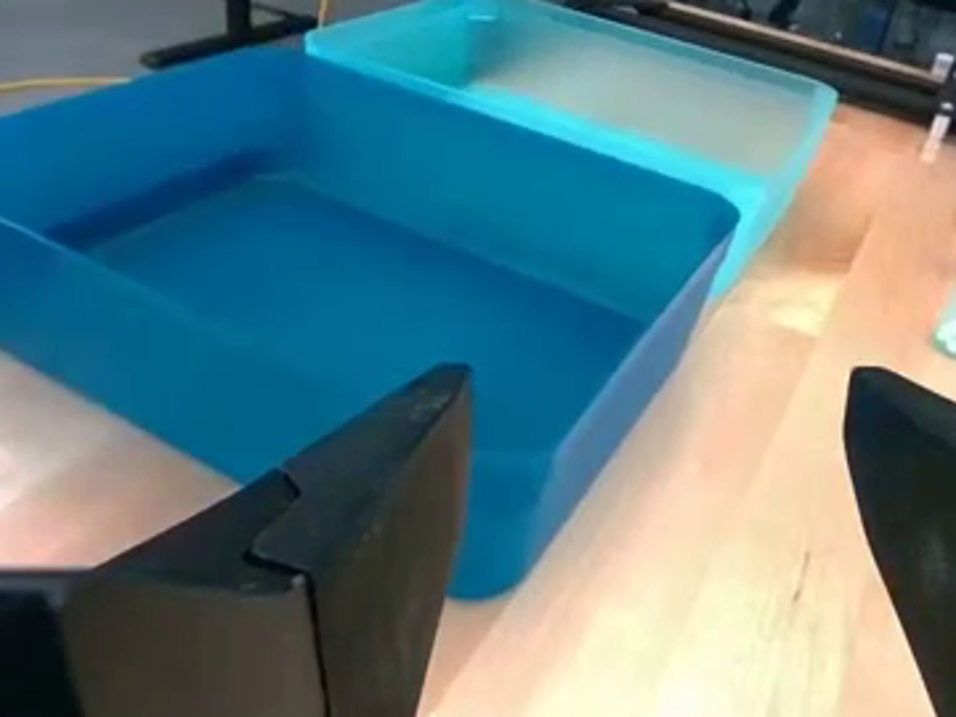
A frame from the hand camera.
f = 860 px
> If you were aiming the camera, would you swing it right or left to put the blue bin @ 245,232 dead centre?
left
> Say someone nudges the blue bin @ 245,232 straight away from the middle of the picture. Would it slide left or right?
left
